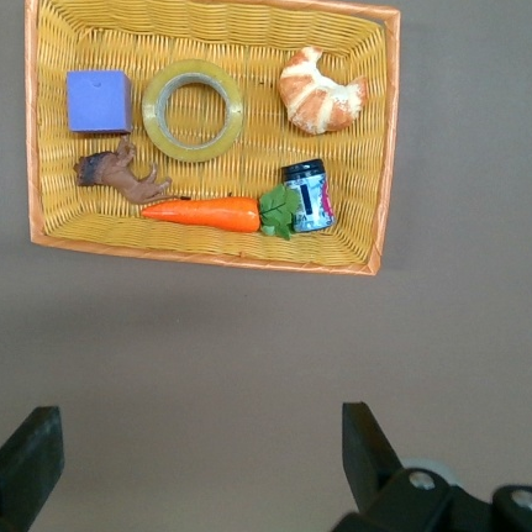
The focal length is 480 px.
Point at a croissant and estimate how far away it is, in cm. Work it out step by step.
Position in the image: (321, 105)
Edge pixels: (283, 72), (355, 117)
Apparent size = √((355 − 283)² + (117 − 72)²) = 85 px
Real size ≈ 9.5 cm
Depth = focal length × real size ÷ apparent size = 480 × 9.5 ÷ 85 = 53.6 cm
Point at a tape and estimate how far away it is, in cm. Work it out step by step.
Position in the image: (178, 74)
Edge pixels: (192, 59), (192, 162)
Apparent size = 162 − 59 = 103 px
Real size ≈ 11.1 cm
Depth = focal length × real size ÷ apparent size = 480 × 11.1 ÷ 103 = 51.7 cm
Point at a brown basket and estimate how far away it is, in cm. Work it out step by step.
Position in the image: (85, 25)
Edge pixels: (27, 111), (393, 142)
Apparent size = √((393 − 27)² + (142 − 111)²) = 367 px
Real size ≈ 39.6 cm
Depth = focal length × real size ÷ apparent size = 480 × 39.6 ÷ 367 = 51.8 cm
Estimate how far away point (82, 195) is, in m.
0.581
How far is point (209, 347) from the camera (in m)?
0.611
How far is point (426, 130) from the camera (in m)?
0.574
